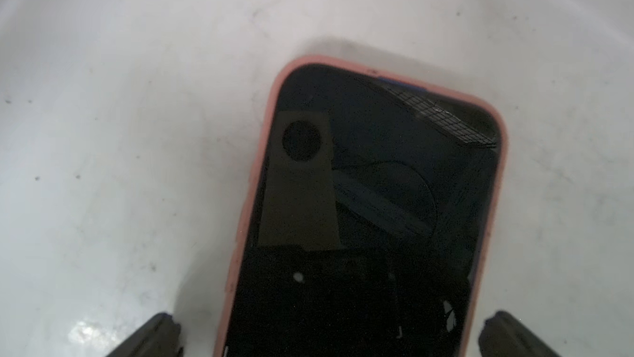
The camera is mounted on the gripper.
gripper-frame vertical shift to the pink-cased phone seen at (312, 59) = 67 millimetres up.
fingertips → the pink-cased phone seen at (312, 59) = 77 millimetres.
